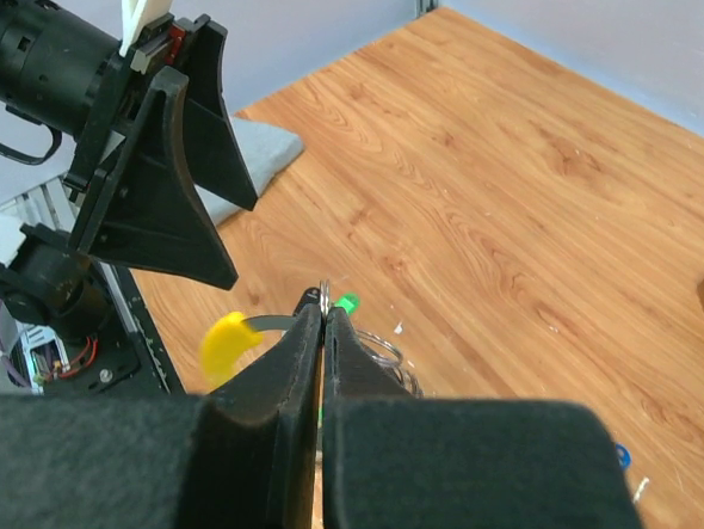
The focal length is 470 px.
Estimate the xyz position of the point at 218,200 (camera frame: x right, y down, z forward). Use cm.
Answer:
(-17.8, -8.6, 61.8)

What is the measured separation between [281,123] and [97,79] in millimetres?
533

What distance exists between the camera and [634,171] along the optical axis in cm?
58.7

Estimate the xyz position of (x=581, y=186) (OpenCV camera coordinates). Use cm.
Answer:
(28.9, -9.8, 58.4)

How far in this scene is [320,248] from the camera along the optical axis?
58.3cm

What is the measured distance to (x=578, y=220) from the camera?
0.556 meters

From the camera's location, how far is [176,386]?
0.505 m

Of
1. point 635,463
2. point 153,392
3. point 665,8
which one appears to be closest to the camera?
point 635,463

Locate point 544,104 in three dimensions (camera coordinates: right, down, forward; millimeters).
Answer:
(283, -235, 679)

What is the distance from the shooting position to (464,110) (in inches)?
27.30

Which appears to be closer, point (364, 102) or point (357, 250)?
point (357, 250)

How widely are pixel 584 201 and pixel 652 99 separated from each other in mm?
216

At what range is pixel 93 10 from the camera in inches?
24.10

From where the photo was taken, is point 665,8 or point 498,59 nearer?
point 665,8

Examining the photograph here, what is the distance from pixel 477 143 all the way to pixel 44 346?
0.618 meters

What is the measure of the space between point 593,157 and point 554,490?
672mm

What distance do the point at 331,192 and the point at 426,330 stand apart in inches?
9.46

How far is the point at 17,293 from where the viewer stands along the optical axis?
0.437 meters

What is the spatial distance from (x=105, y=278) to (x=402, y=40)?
0.632m

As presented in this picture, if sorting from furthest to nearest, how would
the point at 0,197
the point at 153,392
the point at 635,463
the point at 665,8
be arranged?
the point at 0,197, the point at 665,8, the point at 153,392, the point at 635,463

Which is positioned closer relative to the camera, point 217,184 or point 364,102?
point 217,184

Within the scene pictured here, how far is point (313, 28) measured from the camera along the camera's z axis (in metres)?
0.813

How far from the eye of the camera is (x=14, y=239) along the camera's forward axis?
43.6 centimetres
